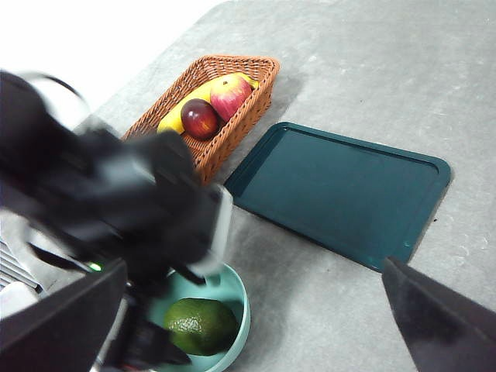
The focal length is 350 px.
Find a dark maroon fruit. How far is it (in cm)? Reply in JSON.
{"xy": [199, 118], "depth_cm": 54.9}
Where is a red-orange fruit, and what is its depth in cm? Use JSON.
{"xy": [230, 95], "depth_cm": 54.2}
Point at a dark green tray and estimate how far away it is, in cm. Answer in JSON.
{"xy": [341, 190], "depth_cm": 44.4}
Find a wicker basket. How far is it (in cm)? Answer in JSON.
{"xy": [248, 112], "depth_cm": 54.0}
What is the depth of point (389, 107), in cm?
51.0
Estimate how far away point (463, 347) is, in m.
0.08
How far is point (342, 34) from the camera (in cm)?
66.8
